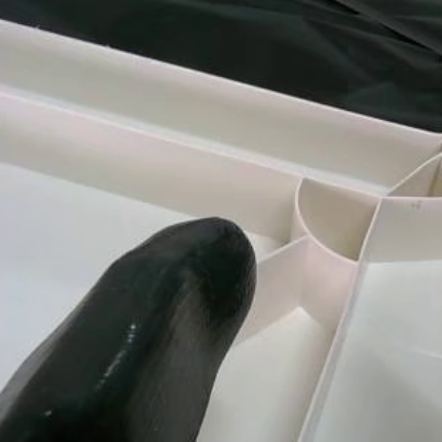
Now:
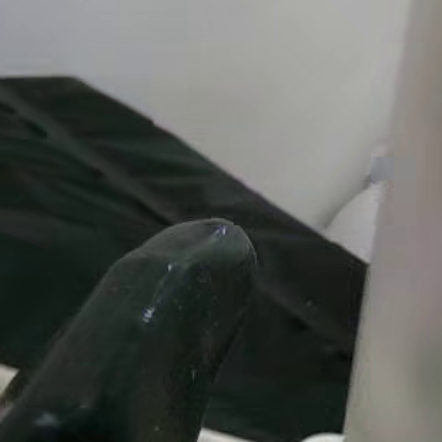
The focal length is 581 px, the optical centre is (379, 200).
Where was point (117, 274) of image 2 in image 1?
on the gripper
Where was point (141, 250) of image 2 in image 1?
on the gripper
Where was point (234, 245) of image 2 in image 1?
on the gripper
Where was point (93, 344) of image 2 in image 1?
on the gripper
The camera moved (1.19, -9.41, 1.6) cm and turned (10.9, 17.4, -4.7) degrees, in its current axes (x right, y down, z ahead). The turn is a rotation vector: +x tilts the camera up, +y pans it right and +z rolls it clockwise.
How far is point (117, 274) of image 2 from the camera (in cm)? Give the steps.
In image 1: it moves with the camera, so can't triangulate
Depth by eye ≈ 7.2 cm
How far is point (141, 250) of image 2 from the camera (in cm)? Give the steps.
In image 1: it moves with the camera, so can't triangulate
Depth by eye ≈ 8.1 cm
